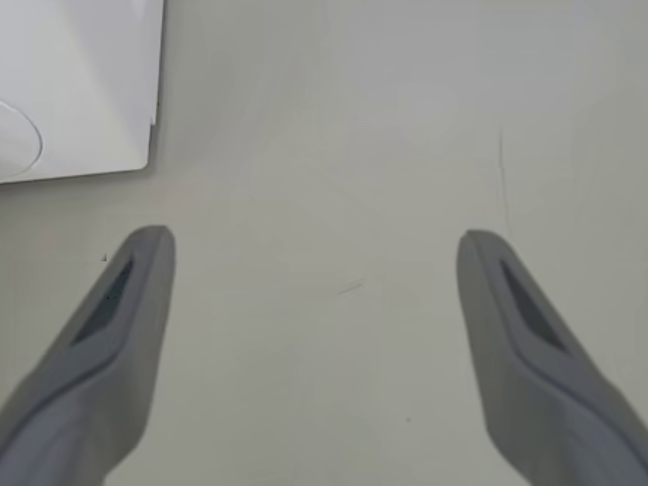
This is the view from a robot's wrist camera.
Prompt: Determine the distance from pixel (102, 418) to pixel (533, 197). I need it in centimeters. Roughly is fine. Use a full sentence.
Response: A straight line from pixel (102, 418) to pixel (533, 197) would be 41cm long.

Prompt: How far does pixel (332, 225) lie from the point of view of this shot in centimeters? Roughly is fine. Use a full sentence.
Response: The depth at pixel (332, 225) is 45cm.

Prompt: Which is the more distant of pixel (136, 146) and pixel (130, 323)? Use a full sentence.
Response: Comparing pixel (136, 146) with pixel (130, 323), the object at greater depth is pixel (136, 146).

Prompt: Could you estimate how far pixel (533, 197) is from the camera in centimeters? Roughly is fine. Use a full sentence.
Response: The distance from the camera to pixel (533, 197) is 45cm.

